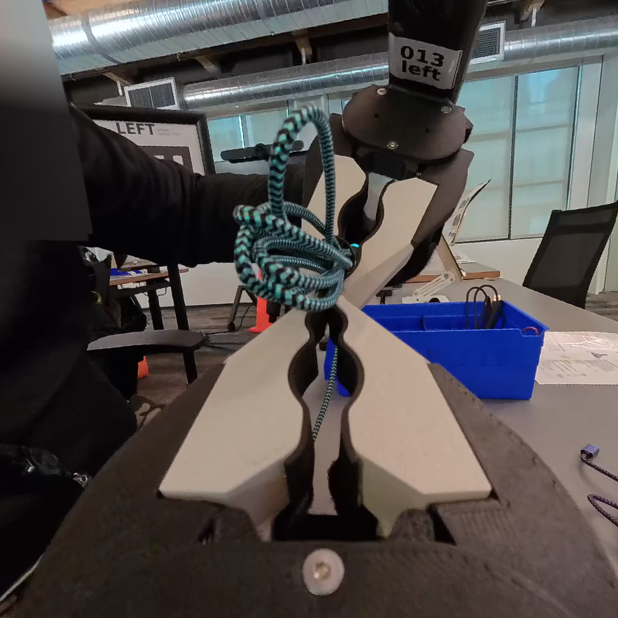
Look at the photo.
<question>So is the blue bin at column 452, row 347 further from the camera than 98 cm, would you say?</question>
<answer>No</answer>
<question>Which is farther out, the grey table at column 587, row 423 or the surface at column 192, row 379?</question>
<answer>The surface at column 192, row 379</answer>
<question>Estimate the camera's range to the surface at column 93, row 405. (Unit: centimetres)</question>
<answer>About 34.6 cm</answer>
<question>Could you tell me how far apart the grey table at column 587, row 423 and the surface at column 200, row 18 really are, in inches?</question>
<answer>About 152.3 in</answer>
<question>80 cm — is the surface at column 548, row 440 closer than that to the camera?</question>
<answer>Yes</answer>
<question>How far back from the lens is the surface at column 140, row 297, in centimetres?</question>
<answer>About 434.9 cm</answer>
